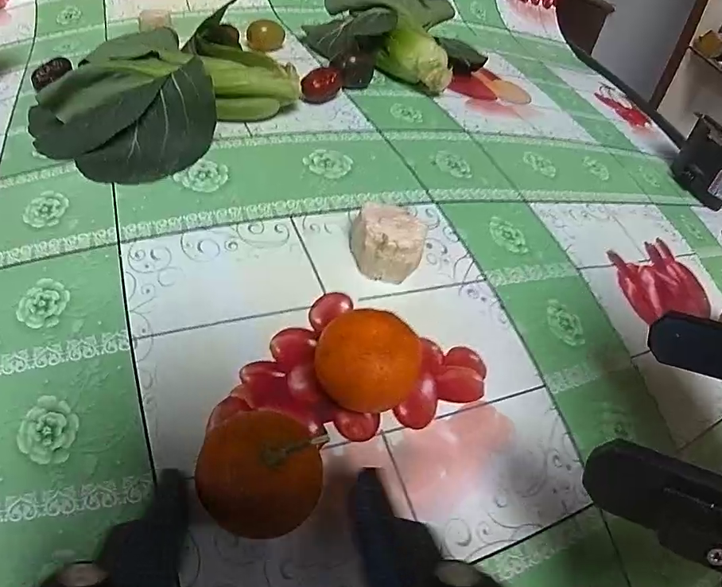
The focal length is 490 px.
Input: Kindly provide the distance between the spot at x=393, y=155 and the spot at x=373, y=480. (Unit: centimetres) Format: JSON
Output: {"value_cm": 17.3}
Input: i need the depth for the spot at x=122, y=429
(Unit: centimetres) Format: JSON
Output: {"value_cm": 12.5}
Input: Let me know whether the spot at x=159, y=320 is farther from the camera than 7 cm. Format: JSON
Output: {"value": true}
